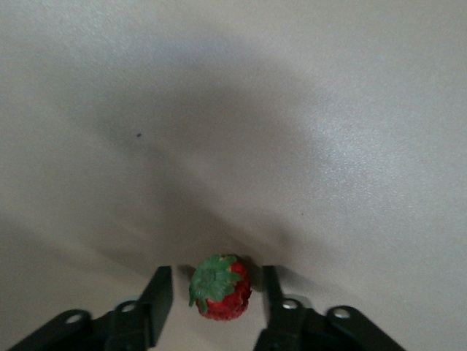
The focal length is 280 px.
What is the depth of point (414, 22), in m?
0.127
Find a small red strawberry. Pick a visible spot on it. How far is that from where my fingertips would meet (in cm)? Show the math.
Where the fingertips would meet: at (216, 279), depth ~ 16.4 cm
Small red strawberry: at (220, 285), depth ~ 13.6 cm
Ahead = object depth - fingertip depth = 13.6 - 16.4 = -2.8 cm
Right of the fingertips ~ 0.3 cm
Down from the fingertips ~ -0.7 cm
Straight-line distance = sqrt(ahead**2 + right**2 + down**2) = sqrt((-2.8)**2 + 0.3**2 + (-0.7)**2) = 2.9 cm
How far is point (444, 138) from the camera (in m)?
0.135
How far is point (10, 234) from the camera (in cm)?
16.5
